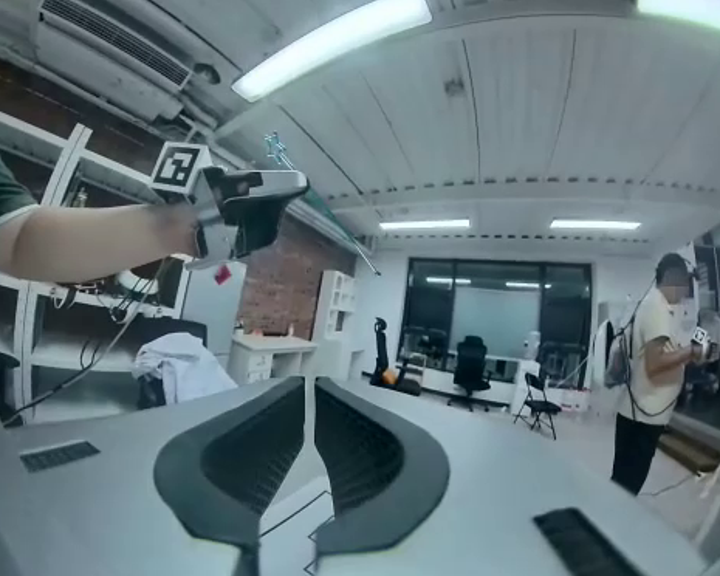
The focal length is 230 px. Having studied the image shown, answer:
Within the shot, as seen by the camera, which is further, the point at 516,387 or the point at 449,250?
the point at 449,250

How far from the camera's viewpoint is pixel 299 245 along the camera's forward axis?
360.1cm

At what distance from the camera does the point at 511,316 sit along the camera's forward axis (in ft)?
13.834

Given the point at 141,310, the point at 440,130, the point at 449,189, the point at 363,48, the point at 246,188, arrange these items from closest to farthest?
the point at 246,188, the point at 363,48, the point at 141,310, the point at 440,130, the point at 449,189

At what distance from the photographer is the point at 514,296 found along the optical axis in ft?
13.933

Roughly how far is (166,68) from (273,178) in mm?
1926

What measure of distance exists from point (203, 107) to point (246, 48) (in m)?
0.901

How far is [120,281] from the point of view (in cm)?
109.9

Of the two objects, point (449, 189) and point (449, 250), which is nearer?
point (449, 189)

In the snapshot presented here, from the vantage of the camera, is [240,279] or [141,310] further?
[240,279]

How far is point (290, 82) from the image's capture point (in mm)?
1230

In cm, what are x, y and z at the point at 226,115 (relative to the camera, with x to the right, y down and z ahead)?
(-125.7, -170.9, 170.6)

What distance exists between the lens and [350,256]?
5117 mm

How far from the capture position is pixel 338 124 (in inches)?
75.78

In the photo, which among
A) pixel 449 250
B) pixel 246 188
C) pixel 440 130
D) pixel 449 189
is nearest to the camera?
pixel 246 188

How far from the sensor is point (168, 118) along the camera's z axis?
1273 millimetres

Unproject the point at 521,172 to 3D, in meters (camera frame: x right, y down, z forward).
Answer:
(1.824, -1.199, 2.245)

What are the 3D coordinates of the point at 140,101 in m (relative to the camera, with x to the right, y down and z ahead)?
(-1.699, -1.491, 1.011)

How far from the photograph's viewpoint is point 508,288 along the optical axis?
4318mm

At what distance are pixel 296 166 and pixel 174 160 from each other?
2928 millimetres

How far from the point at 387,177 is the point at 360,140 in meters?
0.744

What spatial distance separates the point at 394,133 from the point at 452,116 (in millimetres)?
570

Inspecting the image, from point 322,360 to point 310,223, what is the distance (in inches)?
85.64
